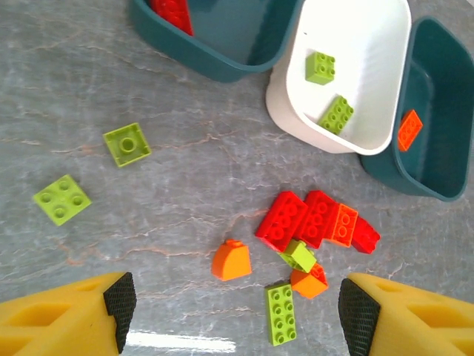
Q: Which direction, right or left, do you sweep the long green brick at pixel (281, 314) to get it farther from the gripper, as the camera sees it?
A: Right.
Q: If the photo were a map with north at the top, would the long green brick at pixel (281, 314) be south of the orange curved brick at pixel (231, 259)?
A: Yes.
